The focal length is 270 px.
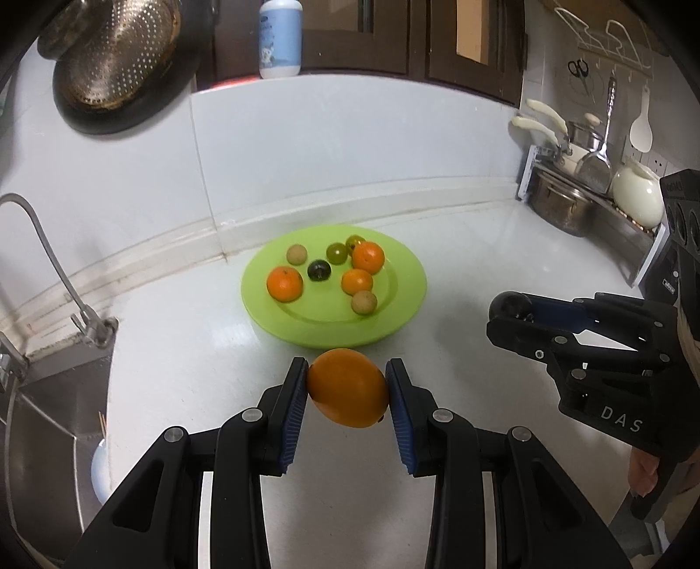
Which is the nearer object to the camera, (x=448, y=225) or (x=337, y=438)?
(x=337, y=438)

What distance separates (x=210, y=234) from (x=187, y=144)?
13.5 cm

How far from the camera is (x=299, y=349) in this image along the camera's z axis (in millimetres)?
256

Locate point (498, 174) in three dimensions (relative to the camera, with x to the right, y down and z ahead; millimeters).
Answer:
(372, -297, 532)

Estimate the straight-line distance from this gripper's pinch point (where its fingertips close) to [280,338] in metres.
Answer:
0.130

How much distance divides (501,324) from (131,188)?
42.4cm

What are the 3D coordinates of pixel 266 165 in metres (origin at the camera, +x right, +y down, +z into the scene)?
(-0.111, -0.182, 0.331)

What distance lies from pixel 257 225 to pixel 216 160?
11.6 centimetres

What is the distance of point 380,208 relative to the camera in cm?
44.4

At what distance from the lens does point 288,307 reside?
0.952 feet

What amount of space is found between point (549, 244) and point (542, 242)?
0.018 meters

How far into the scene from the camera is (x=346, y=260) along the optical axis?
348 millimetres

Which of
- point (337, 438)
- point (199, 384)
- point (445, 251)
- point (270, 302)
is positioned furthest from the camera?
point (445, 251)

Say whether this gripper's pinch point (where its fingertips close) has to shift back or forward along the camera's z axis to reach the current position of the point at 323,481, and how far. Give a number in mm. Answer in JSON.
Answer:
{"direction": "forward", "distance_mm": 36}

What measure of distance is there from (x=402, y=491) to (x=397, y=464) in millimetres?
23

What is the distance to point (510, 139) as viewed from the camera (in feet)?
1.541

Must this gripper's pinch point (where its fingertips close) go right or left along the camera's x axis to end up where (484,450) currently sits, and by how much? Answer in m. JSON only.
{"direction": "right", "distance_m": 0.042}

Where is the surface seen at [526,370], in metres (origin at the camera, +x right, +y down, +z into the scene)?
(0.191, 0.078, 0.232)

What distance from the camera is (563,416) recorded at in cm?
18.6

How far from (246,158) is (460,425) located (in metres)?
0.371

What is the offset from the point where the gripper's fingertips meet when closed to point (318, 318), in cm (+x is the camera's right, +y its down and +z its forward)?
(-3.0, -1.2, 14.9)

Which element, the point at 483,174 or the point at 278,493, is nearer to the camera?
the point at 278,493

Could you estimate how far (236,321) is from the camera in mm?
281

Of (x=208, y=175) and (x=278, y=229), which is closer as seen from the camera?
(x=208, y=175)

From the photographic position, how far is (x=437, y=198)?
482 millimetres

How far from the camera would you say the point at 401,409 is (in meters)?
0.086

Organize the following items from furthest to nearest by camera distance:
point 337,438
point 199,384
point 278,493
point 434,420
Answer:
point 199,384 > point 337,438 > point 278,493 > point 434,420
